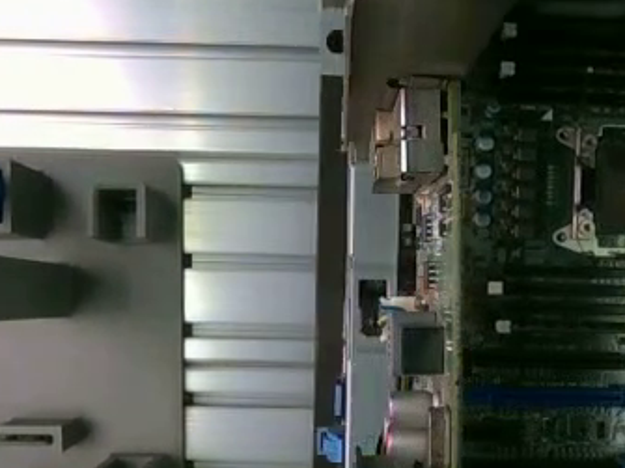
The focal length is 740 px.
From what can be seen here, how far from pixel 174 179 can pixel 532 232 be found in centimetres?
20.3

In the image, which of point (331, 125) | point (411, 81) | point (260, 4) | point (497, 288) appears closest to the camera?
point (411, 81)

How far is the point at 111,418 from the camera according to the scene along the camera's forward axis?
420 mm

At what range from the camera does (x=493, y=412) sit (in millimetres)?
396

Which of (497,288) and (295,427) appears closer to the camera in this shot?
(497,288)

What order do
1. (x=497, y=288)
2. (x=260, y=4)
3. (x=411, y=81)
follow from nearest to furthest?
1. (x=411, y=81)
2. (x=497, y=288)
3. (x=260, y=4)

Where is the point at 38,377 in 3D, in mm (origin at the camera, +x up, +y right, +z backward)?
(-83, -157, -423)

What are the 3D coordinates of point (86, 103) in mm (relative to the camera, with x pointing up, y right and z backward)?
(74, -129, -440)

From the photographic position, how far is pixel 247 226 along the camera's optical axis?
1.409ft

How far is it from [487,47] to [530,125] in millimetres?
48

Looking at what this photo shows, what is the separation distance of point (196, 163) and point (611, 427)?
27.9 cm

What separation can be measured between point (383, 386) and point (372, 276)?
3.9cm

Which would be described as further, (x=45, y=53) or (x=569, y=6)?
(x=45, y=53)

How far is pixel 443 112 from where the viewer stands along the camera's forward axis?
0.129 metres

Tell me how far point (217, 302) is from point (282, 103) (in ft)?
0.395

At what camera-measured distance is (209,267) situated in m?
0.429

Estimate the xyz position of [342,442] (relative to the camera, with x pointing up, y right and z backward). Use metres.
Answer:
(-0.080, 0.011, -0.276)

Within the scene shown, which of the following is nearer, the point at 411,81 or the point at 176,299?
the point at 411,81

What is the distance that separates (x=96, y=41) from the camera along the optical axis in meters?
0.442

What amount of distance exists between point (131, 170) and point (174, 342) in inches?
3.96

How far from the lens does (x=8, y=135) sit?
1.445 ft

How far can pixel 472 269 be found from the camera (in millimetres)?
401

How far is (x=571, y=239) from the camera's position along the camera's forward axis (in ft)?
1.313
